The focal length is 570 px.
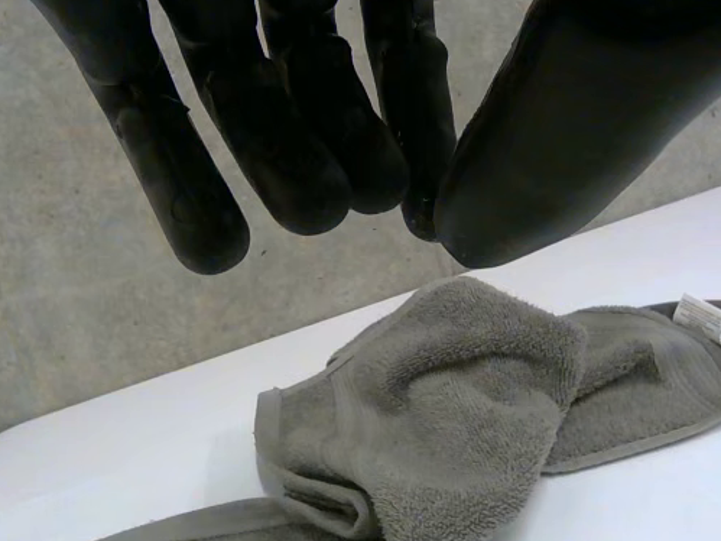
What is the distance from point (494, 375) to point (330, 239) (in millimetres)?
347

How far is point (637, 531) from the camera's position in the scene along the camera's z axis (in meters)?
0.283

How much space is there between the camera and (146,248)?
2.009ft

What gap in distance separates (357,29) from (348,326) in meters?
0.323

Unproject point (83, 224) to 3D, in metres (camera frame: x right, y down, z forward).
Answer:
(-0.286, -0.047, 0.591)

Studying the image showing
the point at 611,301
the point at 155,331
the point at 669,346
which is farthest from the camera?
the point at 155,331

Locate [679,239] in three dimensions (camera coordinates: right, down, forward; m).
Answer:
(0.362, -0.035, 0.628)

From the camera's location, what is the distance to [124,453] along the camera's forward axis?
0.507 m

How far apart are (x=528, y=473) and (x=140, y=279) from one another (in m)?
0.471

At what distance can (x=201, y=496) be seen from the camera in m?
0.423

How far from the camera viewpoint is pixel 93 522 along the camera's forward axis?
1.398 ft

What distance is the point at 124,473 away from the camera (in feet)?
1.564

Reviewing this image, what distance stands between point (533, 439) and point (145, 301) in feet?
1.518

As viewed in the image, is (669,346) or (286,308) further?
(286,308)

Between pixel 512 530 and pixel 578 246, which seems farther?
pixel 578 246

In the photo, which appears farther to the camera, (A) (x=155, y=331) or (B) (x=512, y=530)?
(A) (x=155, y=331)

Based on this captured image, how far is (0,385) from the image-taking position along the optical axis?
614 millimetres

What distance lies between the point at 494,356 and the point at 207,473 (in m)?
0.247

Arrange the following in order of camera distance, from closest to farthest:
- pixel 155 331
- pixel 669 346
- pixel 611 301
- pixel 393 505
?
pixel 393 505, pixel 669 346, pixel 611 301, pixel 155 331

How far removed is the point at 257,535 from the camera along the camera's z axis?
325 millimetres

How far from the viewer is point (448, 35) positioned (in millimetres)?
628

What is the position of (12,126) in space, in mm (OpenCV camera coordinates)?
(-336, -139, 552)

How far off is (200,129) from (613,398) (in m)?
0.464
